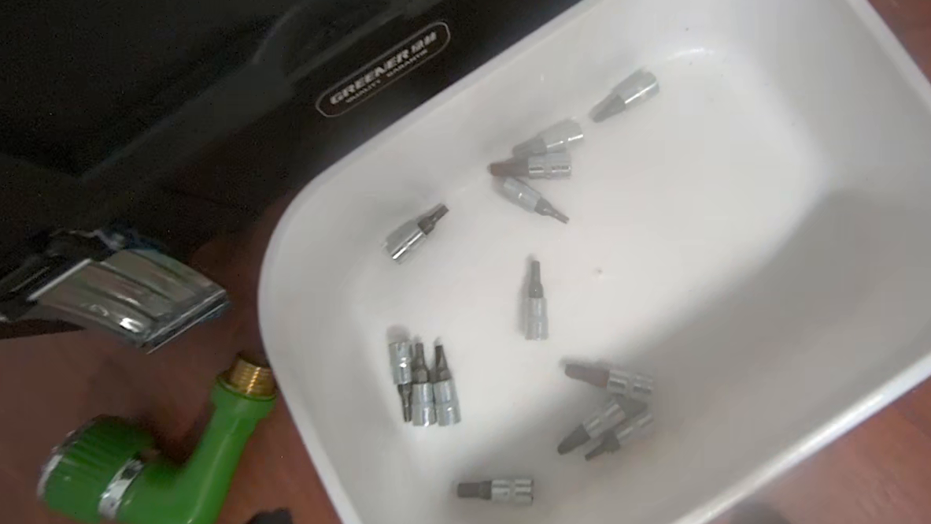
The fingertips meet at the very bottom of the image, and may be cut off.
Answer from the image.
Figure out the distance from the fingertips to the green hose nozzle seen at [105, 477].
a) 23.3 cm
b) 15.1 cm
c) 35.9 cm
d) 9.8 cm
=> a) 23.3 cm
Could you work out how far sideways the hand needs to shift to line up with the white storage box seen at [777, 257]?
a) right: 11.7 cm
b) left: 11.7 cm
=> a) right: 11.7 cm
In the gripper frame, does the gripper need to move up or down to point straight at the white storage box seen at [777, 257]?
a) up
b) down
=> b) down
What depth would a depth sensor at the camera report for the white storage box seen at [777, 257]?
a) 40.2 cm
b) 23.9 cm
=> b) 23.9 cm
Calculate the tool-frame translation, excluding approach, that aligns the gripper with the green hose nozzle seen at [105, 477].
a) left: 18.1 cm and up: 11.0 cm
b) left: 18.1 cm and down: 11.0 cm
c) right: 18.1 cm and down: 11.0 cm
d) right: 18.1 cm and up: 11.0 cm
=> b) left: 18.1 cm and down: 11.0 cm
